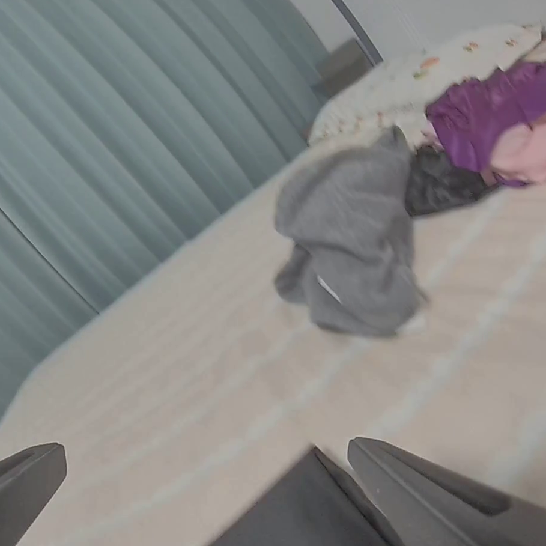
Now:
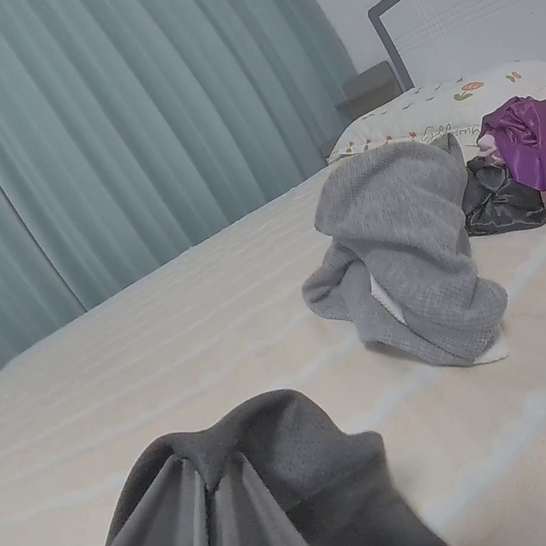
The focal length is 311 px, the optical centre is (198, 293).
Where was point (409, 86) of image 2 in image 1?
[378, 60]
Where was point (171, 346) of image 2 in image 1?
[173, 340]
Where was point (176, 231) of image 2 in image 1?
[171, 228]
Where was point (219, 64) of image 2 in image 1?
[191, 63]
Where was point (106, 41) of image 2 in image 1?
[79, 55]
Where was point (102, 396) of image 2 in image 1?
[120, 390]
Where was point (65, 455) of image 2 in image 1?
[95, 441]
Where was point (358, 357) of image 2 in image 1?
[312, 335]
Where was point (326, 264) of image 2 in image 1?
[289, 258]
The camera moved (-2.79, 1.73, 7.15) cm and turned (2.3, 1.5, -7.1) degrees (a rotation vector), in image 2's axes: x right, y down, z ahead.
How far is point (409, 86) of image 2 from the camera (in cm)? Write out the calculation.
Match in image 1: (378, 60)
Lens distortion: too large to triangulate
Depth ≈ 90.7 cm
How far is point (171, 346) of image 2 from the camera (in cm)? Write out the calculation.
Match in image 1: (173, 340)
Lens distortion: small
Without the rotation = (173, 340) rotated by (-2.3, -1.5, 7.1) degrees = (158, 349)
Disparity in x = 158 - 171 = -13 px
Pixels from centre = 158 - 198 = -40 px
Depth = (focal length · move right - pixels from centre · move ahead) / disparity = (311 · (-2.79) - (-40) · 7.15) / (-13) = (-867.69 - (-286)) / (-13) = -581.69 / (-13) = 44.7 cm
